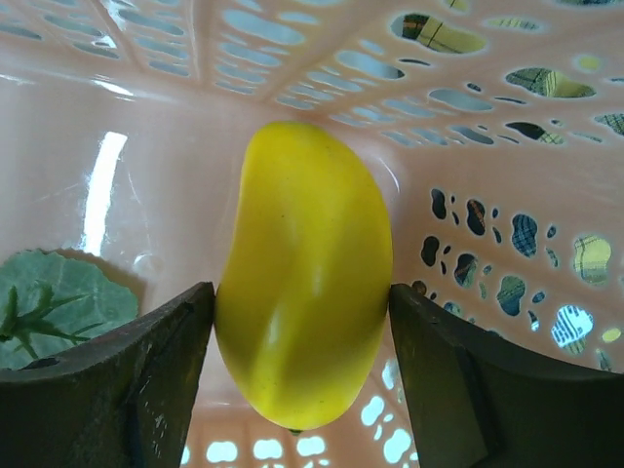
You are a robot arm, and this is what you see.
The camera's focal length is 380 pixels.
farther object (the green leafy toy @ (x=48, y=302) | the yellow fruit @ (x=306, y=274)) - The green leafy toy
the yellow fruit @ (x=306, y=274) maximum length - 4.0 inches
width (the yellow fruit @ (x=306, y=274)) - 2.3 inches
